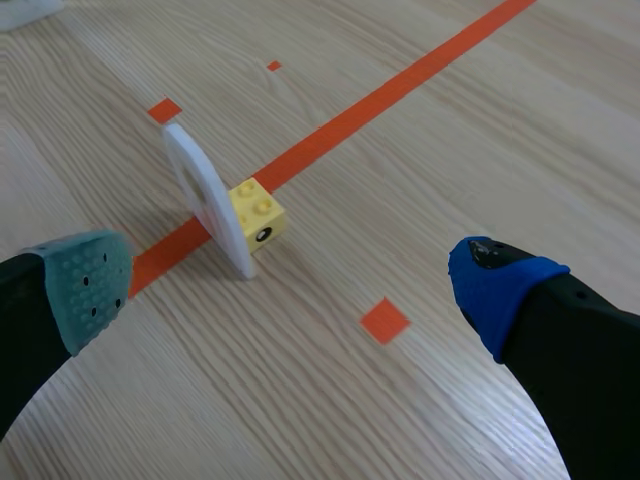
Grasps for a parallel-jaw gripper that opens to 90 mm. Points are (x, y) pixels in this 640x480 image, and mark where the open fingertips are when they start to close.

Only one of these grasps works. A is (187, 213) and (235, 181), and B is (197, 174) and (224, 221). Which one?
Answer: A

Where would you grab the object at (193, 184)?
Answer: [[179, 214], [239, 180]]

